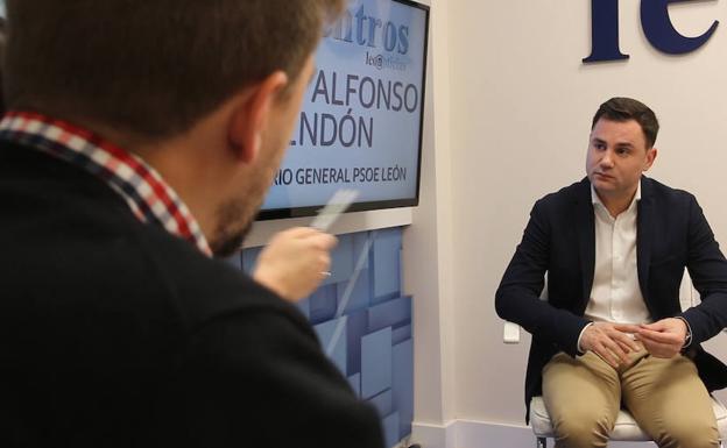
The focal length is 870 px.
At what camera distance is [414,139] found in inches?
139

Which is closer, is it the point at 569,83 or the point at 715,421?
the point at 715,421

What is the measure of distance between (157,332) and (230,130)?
186 millimetres

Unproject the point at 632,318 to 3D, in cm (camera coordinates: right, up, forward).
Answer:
(88, -31, 287)

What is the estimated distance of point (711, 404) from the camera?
8.76 ft

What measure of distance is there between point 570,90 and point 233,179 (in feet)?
10.5

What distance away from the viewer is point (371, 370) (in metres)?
3.55

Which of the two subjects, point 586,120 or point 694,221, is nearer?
point 694,221

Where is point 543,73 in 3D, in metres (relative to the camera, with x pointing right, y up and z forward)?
(0.77, 0.64, 3.73)

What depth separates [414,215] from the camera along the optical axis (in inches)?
151

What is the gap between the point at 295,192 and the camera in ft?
9.07

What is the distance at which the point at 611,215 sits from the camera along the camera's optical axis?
2895mm

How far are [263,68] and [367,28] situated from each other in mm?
2566

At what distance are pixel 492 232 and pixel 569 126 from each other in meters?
0.57

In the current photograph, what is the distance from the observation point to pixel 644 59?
3.58 meters

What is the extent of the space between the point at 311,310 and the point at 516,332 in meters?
0.76

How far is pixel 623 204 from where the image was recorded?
2.90 meters

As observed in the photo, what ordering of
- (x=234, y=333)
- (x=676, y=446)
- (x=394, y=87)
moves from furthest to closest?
(x=394, y=87) > (x=676, y=446) > (x=234, y=333)

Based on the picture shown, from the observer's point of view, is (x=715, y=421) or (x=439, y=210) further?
(x=439, y=210)

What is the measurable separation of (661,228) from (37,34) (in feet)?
8.39

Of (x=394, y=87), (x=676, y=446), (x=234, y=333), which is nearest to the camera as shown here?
(x=234, y=333)

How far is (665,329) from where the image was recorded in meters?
2.63

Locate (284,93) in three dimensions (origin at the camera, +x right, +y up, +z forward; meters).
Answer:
(-0.06, 0.10, 0.67)
